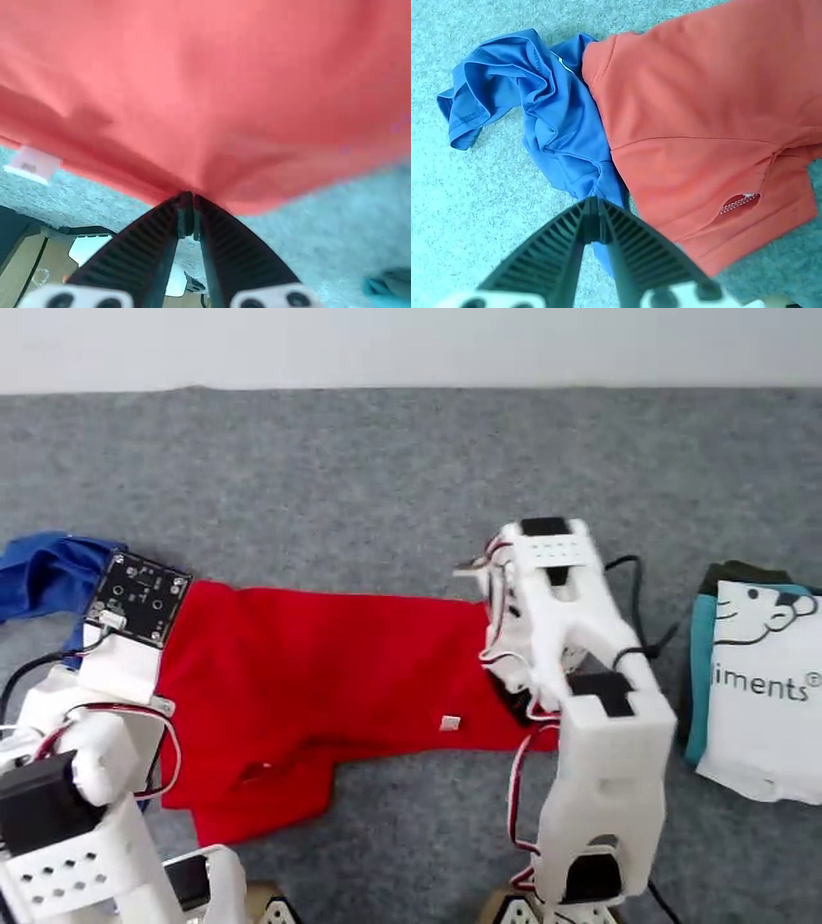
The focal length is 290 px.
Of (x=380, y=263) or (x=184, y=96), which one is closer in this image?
(x=184, y=96)

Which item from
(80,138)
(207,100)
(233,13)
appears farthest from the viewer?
(80,138)

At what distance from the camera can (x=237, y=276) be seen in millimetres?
84

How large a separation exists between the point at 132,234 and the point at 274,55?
0.07m

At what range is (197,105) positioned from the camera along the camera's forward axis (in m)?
0.10

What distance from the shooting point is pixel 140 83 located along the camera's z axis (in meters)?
0.10

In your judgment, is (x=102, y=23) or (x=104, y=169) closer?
(x=102, y=23)

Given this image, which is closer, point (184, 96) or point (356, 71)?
point (356, 71)

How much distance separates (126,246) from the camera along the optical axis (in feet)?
0.31

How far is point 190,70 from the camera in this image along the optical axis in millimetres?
91

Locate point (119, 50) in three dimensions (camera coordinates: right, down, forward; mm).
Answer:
(-30, -33, 92)

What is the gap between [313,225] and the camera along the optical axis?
145 millimetres

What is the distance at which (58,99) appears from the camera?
117 millimetres

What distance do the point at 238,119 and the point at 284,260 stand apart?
0.412ft

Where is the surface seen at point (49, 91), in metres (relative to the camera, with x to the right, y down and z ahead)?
(-0.064, -0.025, 0.115)

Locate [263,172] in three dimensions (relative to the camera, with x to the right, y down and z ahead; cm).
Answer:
(2.1, 0.7, 11.4)

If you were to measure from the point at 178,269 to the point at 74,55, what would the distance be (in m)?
0.20

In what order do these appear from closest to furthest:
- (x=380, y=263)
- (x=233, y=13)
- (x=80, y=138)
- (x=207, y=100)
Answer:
(x=233, y=13) → (x=207, y=100) → (x=80, y=138) → (x=380, y=263)

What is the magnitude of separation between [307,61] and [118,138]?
8.4 cm

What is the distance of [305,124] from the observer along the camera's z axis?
0.309ft

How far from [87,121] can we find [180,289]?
0.20m

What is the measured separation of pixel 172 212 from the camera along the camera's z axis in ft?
0.38

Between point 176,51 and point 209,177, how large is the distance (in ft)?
0.19
